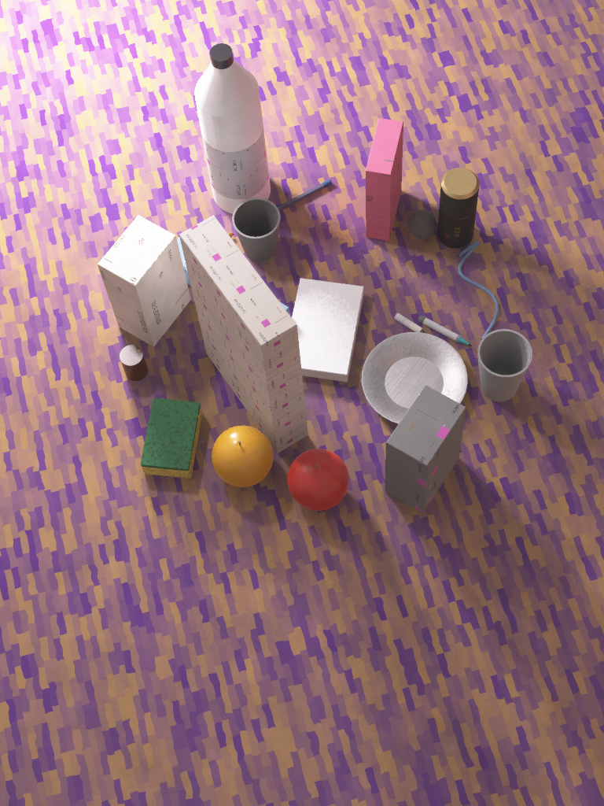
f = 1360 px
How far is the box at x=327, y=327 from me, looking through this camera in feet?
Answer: 6.3 feet
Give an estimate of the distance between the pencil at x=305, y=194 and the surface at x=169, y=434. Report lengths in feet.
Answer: 1.5 feet
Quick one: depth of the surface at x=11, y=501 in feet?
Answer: 6.1 feet
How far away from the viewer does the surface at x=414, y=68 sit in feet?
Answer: 7.0 feet
